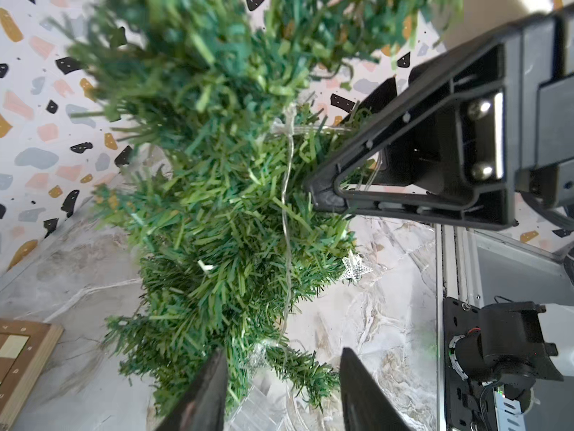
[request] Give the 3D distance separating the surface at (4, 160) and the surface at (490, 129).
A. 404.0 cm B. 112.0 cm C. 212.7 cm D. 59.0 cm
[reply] D. 59.0 cm
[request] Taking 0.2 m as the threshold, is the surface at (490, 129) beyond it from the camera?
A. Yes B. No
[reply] B. No
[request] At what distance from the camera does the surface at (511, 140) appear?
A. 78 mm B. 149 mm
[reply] A. 78 mm
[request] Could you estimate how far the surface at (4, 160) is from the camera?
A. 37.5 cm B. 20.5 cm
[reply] A. 37.5 cm
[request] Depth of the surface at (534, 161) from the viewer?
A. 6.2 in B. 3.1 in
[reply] B. 3.1 in
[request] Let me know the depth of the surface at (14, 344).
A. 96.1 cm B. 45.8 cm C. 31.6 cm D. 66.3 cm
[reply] C. 31.6 cm
